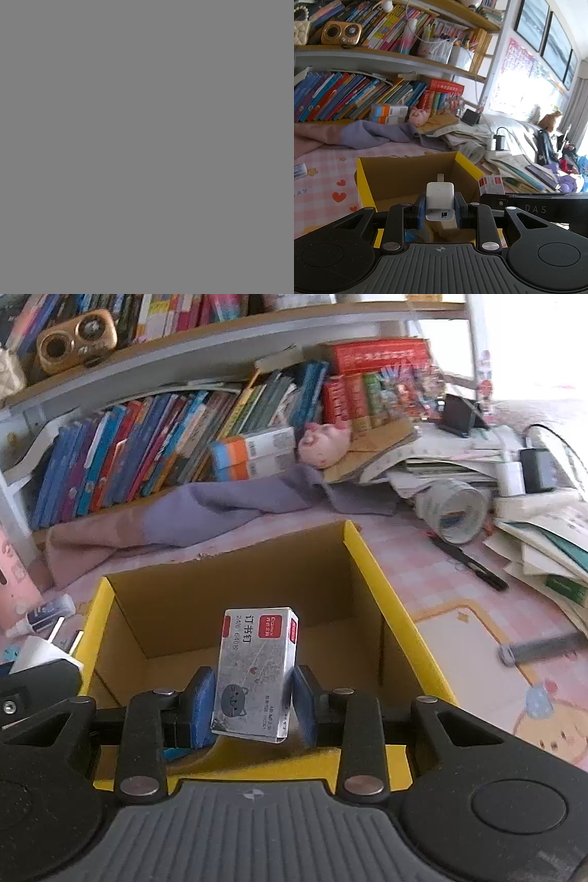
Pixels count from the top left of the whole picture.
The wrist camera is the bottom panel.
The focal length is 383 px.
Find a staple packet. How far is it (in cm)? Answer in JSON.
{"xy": [257, 672], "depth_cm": 14.1}
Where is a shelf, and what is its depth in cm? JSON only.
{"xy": [213, 361], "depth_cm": 72.0}
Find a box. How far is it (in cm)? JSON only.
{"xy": [390, 601], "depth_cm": 24.9}
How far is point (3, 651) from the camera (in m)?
0.478
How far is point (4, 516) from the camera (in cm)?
60.9
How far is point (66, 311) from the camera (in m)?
0.483
